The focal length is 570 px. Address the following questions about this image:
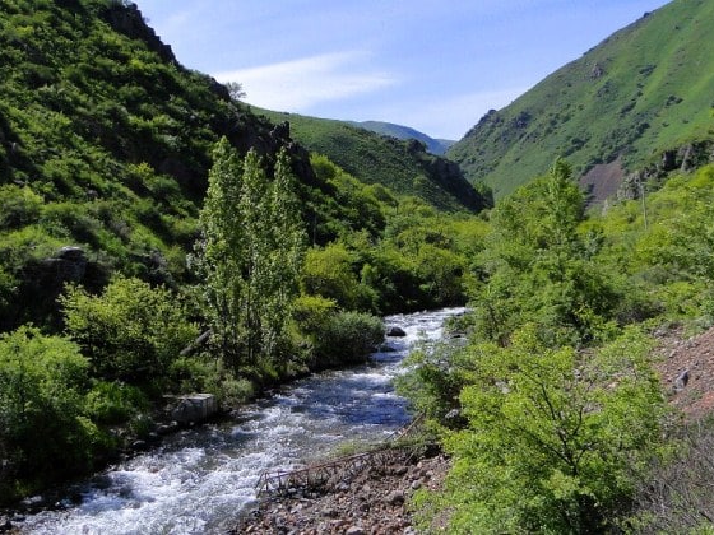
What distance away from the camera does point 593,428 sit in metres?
8.51

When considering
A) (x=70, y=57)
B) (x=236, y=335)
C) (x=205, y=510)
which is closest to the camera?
(x=205, y=510)

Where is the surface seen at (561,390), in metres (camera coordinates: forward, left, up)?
(8.77, -3.07, -1.86)

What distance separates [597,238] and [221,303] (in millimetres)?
30176

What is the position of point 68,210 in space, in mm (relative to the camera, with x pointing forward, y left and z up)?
(36593, 19244, 3772)

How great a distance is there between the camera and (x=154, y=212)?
160 ft

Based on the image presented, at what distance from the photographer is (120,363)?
26422 mm

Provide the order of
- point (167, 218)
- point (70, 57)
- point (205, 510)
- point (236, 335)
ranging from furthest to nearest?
point (70, 57) → point (167, 218) → point (236, 335) → point (205, 510)

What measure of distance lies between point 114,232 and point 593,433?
37638 mm

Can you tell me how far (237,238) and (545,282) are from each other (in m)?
16.6

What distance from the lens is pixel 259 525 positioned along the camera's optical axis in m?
15.4

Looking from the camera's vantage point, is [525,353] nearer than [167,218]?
Yes

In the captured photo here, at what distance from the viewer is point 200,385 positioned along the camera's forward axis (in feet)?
93.7

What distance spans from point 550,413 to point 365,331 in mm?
32054

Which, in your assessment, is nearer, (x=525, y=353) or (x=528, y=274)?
(x=525, y=353)

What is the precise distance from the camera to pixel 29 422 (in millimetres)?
19148

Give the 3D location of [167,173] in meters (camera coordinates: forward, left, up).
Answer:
(61.32, 20.93, 10.33)

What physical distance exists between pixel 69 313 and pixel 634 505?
82.9ft

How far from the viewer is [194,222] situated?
169 feet

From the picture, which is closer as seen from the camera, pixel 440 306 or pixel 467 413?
pixel 467 413

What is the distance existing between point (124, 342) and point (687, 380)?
23.2 m

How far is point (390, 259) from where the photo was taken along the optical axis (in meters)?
68.5

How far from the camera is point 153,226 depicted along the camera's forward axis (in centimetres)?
4702
